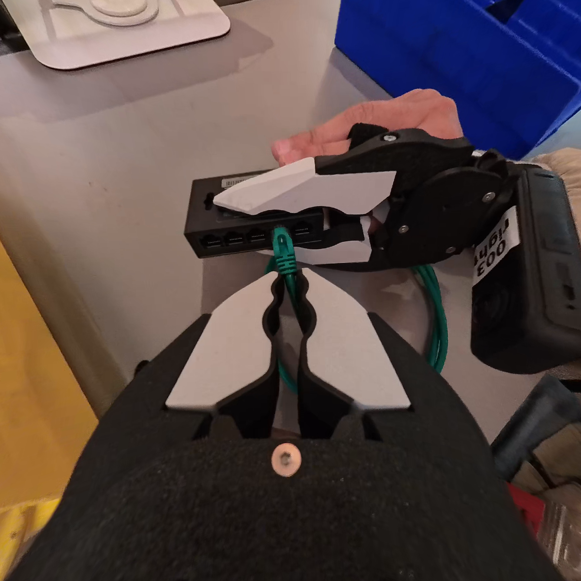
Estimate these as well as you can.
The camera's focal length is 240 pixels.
depth to the blue plastic bin at x=471, y=63	23.8 centimeters
deeper of the black network switch at x=251, y=234 and the point at x=529, y=260	the black network switch at x=251, y=234
camera depth of the grey table at x=126, y=157	23.7 centimeters
farthest of the point at x=80, y=373 and the point at x=562, y=30	the point at x=562, y=30
which nearer the point at x=193, y=366 or the point at x=569, y=253	the point at x=193, y=366
the point at x=144, y=398 depth from viewpoint	6.4 centimeters
the point at x=564, y=482 z-depth	25.5 centimeters
